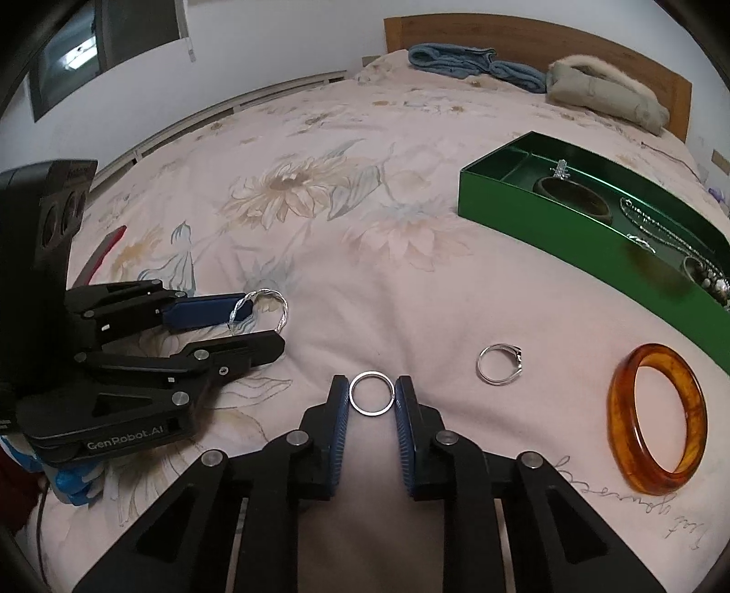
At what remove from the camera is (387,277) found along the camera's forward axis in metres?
0.143

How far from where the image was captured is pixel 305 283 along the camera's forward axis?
5.81 inches

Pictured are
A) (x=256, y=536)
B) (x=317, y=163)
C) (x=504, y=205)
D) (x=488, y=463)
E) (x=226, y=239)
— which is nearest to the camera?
(x=256, y=536)

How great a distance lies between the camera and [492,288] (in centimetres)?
13.2

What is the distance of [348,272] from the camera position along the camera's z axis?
5.87 inches

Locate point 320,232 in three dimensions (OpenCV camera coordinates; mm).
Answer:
(-33, -51, 176)

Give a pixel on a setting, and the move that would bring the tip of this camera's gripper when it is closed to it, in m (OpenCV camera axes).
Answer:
(499, 365), offset (0.051, -0.014, -0.023)

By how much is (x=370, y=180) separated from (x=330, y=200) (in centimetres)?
4.3

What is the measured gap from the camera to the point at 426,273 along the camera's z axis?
5.59 inches

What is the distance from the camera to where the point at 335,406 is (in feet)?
0.310

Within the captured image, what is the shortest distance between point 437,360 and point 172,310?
142 millimetres

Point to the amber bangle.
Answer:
(656, 417)

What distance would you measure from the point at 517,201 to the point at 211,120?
177.7 centimetres

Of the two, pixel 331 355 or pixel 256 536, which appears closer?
pixel 256 536

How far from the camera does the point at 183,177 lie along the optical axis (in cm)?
36.4

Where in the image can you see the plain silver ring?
[372, 392]

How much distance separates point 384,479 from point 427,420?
26mm

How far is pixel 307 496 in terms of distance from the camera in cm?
6.3

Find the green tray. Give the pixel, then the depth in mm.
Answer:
[570,218], 126 mm

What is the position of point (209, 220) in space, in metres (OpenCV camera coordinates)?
(-0.147, -0.082, 0.215)

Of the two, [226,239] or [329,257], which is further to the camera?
[226,239]
